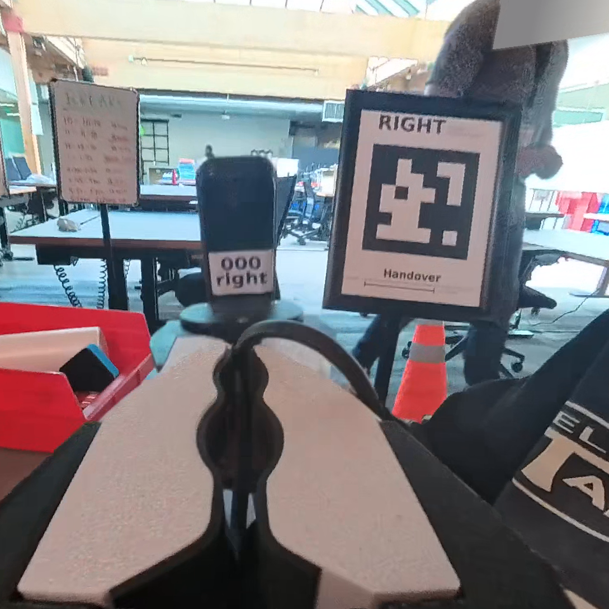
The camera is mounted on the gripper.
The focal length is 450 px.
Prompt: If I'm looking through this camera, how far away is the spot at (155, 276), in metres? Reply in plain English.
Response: The spot at (155, 276) has a depth from the camera of 2.81 metres.

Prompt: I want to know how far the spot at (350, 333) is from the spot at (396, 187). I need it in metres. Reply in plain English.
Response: The spot at (350, 333) and the spot at (396, 187) are 2.66 metres apart.

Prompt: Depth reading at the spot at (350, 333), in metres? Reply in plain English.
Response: The estimated depth of the spot at (350, 333) from the camera is 3.33 metres.

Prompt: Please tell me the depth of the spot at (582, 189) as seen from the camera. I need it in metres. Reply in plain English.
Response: The distance from the camera to the spot at (582, 189) is 5.56 metres.

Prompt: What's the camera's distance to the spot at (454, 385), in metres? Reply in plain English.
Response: In camera coordinates, the spot at (454, 385) has a depth of 2.44 metres.

